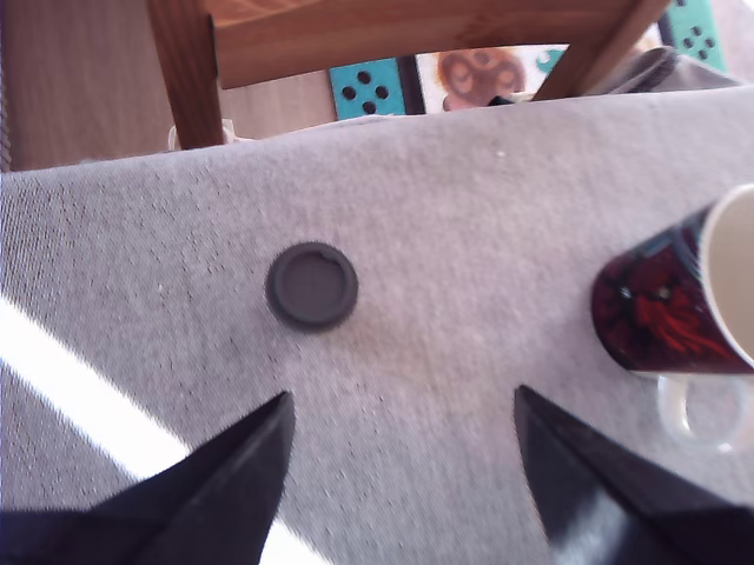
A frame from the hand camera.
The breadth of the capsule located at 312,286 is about 3.4 centimeters.
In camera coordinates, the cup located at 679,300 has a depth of 21.2 centimeters.
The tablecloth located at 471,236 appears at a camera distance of 26.4 centimeters.
